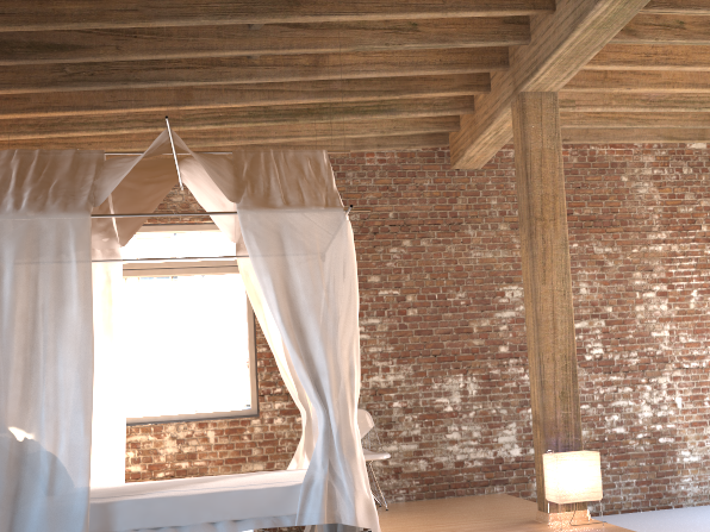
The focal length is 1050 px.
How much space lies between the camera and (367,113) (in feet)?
29.3

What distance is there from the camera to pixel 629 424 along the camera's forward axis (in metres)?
10.1

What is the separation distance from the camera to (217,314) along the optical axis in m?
9.87

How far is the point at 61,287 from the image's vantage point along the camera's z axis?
6.19 m

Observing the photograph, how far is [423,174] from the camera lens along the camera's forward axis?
1017 cm

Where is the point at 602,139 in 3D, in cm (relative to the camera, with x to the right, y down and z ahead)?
(247, -127, 1038)

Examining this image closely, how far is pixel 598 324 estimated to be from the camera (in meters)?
10.2

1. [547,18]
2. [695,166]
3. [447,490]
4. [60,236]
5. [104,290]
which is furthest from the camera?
[695,166]

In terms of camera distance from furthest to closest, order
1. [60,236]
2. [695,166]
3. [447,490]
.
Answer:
[695,166] → [447,490] → [60,236]

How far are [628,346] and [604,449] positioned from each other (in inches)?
41.0

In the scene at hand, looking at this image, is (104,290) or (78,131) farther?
(78,131)

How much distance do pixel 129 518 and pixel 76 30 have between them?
306 cm

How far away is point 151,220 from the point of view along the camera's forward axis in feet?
32.2

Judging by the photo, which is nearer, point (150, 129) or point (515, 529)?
point (515, 529)

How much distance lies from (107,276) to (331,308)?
2.34m

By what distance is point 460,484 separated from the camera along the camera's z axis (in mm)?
9797

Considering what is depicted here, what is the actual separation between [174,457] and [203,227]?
2.09 m

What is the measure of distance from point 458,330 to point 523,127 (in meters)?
2.92

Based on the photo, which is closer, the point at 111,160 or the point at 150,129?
the point at 111,160

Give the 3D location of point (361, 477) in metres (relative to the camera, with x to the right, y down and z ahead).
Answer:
(0.05, 1.25, 6.23)

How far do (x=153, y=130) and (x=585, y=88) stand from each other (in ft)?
11.5

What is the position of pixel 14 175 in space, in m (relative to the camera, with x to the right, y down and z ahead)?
(-2.03, -0.54, 6.71)

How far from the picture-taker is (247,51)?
706cm
